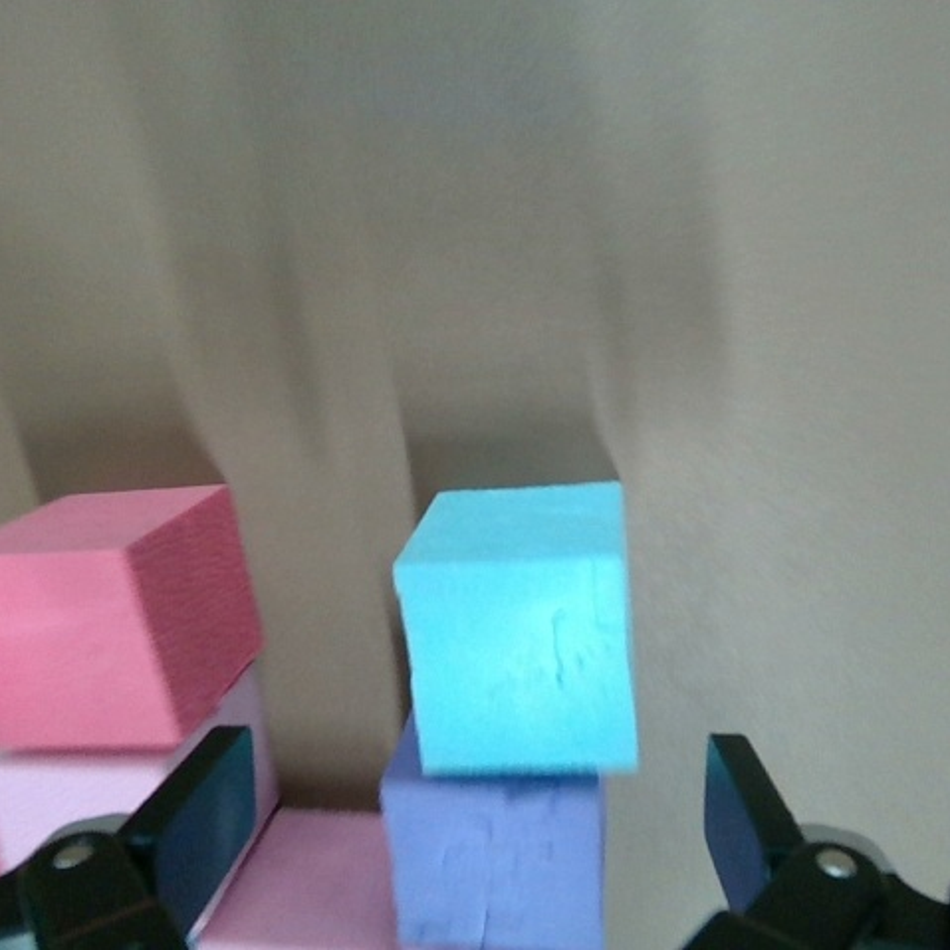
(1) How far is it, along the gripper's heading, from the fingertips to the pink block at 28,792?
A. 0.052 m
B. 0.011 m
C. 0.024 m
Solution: A
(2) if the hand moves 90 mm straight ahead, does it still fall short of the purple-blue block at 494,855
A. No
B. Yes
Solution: A
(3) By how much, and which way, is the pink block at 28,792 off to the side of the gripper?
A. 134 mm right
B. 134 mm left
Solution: B
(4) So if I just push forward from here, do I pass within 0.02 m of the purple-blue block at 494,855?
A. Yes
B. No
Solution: B
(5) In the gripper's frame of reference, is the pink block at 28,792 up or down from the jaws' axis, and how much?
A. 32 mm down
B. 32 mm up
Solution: A
